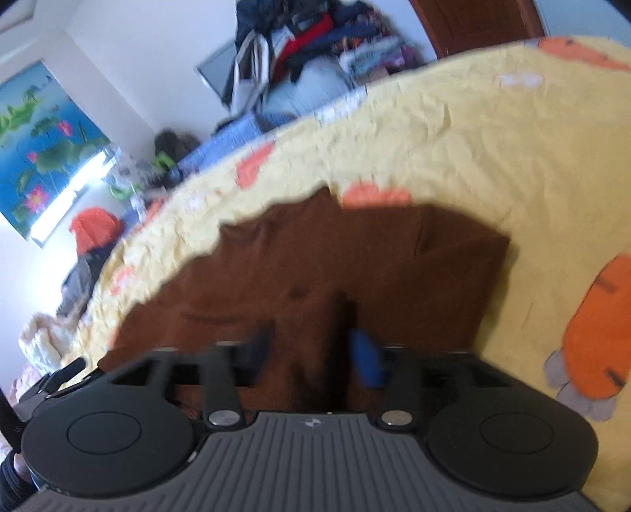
Query: I'd like the distance from the camera to the point at [127, 51]. In cm, please.
Result: 175 centimetres.
Query: Between the point at [394, 60] and the point at [382, 122], which is further from where the shot was taken?
Result: The point at [394, 60].
Query: Report the depth value at the point at [163, 129]. In cm, please.
Result: 245 centimetres.
Query: what is distance of the point at [129, 130] to the camera
In cm, please.
Result: 222 centimetres.
Query: So how far away from us is the point at [416, 327] in this picture (cm)?
Result: 15 centimetres.
Query: How far does the camera sit from the point at [533, 218] (cm)?
Result: 14 centimetres.
Query: Please estimate how far the point at [127, 51] lies from the point at [533, 218]. In cm, please.
Result: 310 centimetres.
